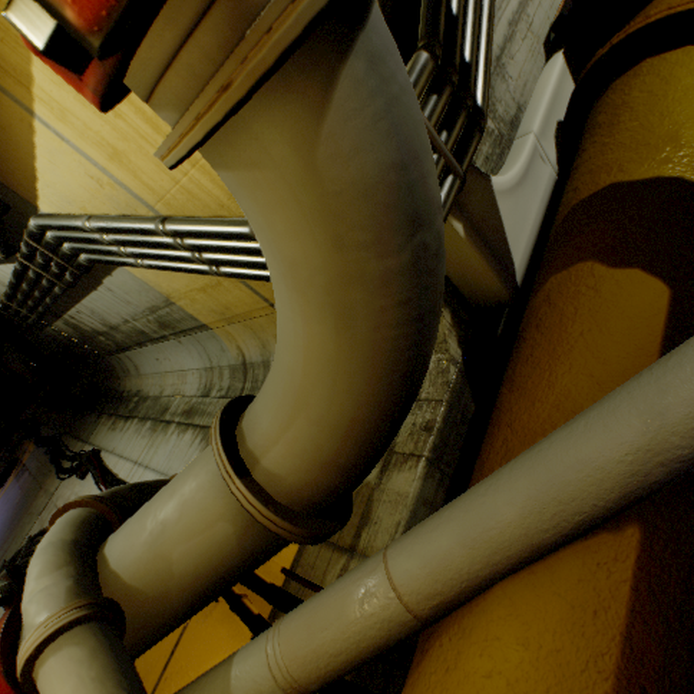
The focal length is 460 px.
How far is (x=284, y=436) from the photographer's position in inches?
56.6

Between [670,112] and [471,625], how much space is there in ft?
6.38

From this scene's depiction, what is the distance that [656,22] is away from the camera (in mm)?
1962

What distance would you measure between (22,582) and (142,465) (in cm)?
221

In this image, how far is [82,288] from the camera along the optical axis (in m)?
4.24

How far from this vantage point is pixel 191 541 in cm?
161

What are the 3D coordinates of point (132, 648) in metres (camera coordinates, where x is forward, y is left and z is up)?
(1.84, 0.90, -1.27)

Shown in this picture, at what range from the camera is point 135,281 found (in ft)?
11.6

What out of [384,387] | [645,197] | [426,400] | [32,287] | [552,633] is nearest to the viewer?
[552,633]

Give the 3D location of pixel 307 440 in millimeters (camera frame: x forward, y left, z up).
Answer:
(1411, 121, -297)

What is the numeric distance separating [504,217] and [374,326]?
1222 mm

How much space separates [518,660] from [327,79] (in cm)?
132

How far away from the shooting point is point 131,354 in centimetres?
576

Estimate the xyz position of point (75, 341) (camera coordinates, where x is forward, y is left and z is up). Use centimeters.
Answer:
(658, 382, 4)

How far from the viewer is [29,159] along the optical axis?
260 cm

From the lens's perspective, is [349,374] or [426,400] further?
[426,400]

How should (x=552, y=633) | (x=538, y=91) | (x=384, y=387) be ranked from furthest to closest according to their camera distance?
(x=538, y=91), (x=384, y=387), (x=552, y=633)

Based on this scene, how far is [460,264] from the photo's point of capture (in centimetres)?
203

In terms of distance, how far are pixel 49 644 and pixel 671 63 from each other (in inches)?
123

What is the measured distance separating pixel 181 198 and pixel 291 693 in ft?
6.96

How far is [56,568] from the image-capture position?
1671 millimetres

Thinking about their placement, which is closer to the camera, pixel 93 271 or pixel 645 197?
pixel 645 197

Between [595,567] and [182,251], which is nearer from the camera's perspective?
[595,567]
